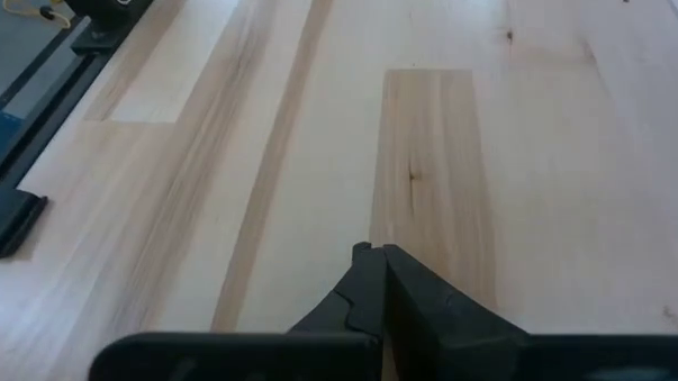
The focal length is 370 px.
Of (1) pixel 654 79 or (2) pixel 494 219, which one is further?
(1) pixel 654 79

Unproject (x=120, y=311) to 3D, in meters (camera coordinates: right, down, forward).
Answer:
(-0.066, 0.037, 0.111)

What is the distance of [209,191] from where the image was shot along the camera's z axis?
0.440 ft

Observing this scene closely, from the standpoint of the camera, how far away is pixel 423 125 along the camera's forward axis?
0.142 m

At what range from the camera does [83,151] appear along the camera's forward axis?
0.152 meters

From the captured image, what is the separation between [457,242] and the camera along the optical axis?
4.46 inches

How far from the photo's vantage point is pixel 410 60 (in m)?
0.166

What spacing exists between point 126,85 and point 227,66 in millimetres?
48

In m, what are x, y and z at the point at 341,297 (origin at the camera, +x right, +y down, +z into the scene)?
(0.000, 0.021, 0.071)

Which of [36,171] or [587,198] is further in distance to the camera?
[36,171]

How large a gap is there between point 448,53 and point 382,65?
1.20 inches

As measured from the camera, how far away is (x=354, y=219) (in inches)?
4.79

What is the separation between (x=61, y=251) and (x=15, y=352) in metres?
0.032

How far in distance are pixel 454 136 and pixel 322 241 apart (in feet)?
0.212

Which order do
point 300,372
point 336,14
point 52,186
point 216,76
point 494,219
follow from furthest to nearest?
point 336,14
point 216,76
point 52,186
point 494,219
point 300,372

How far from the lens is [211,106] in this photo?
0.160 m

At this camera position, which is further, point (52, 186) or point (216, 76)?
point (216, 76)

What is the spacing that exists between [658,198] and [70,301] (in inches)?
7.50

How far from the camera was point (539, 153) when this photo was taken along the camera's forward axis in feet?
0.425

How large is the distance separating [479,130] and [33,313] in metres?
0.162

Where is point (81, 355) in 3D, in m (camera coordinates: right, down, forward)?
(-0.074, 0.047, 0.105)

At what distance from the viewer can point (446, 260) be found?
110 millimetres

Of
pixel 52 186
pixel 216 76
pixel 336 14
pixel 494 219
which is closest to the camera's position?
pixel 494 219
